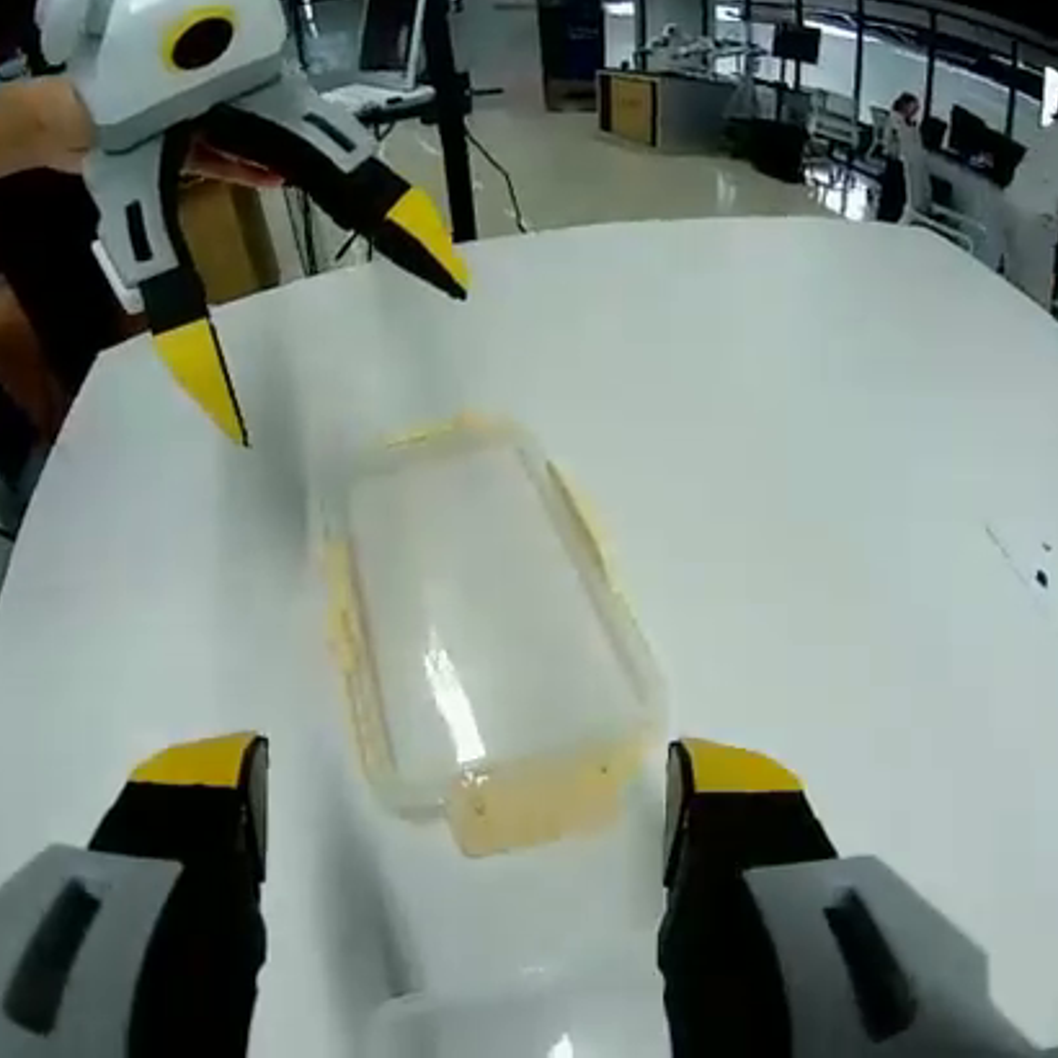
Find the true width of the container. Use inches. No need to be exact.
4 inches

